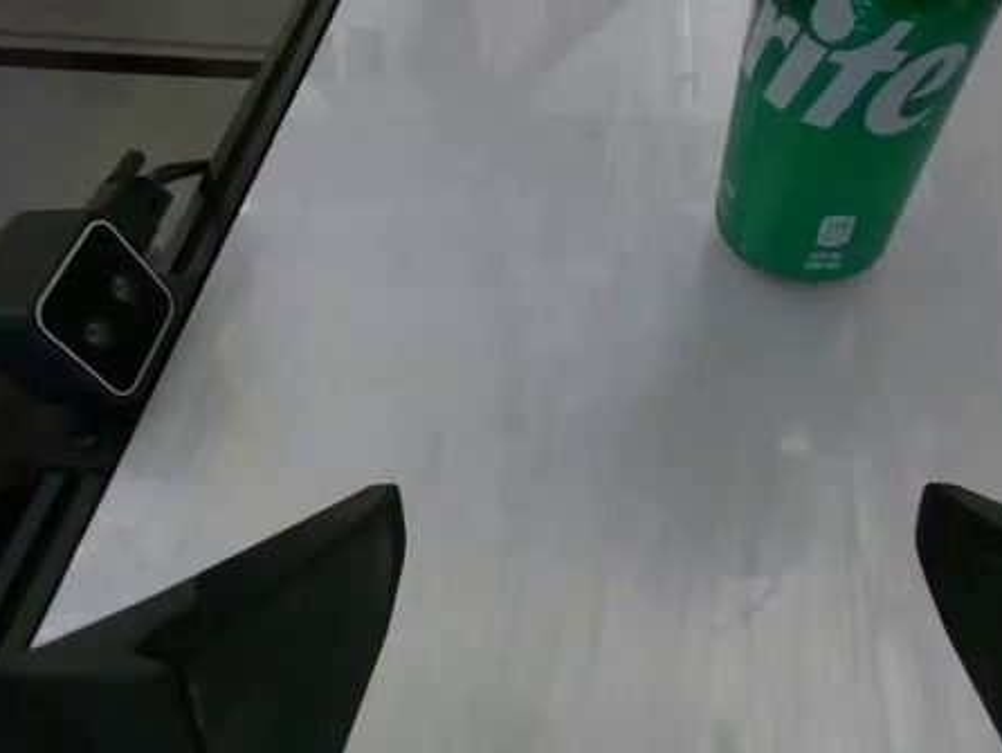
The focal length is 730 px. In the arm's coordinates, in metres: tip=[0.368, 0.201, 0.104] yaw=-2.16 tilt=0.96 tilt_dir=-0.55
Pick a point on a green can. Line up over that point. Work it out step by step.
Green can: at (854, 64)
Going straight down, the gripper lands at: (657, 690)
Error right in the image: about 0.055 m
Error up in the image: about 0.134 m
Image right, in the arm's axes = (cos(yaw), sin(yaw)) = (cos(-2.16), sin(-2.16)) = (-0.556, -0.831)
Image up, in the arm's axes = (-sin(yaw), cos(yaw)) = (0.831, -0.556)
Move = error right * image right + error up * image up = 0.055 * (-0.556, -0.831) + 0.134 * (0.831, -0.556) = (0.081, -0.120) m
New position = tip + move = (0.368, 0.201) + (0.081, -0.120) = (0.449, 0.081) m
Length of the move = sqrt(0.081^2 + (-0.120)^2) = 0.145 m
Lined up already (within 0.02 m)? 0.145 >= 0.02, so no
